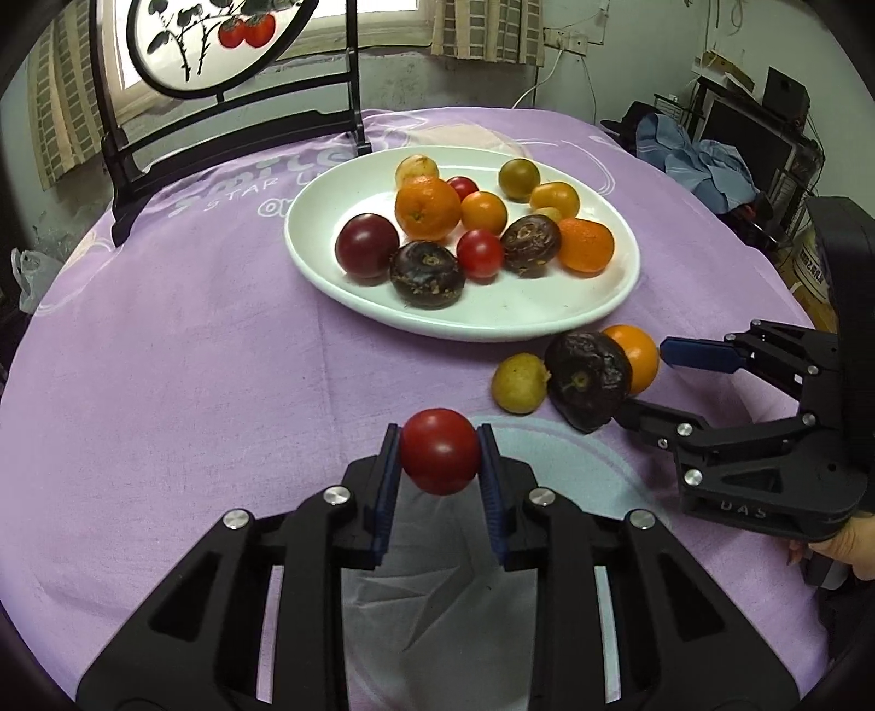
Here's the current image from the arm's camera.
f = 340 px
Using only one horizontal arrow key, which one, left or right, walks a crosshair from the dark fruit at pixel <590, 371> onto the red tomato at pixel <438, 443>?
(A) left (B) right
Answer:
(A) left
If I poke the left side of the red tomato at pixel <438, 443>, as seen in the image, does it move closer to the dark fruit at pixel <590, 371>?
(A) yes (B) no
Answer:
(A) yes
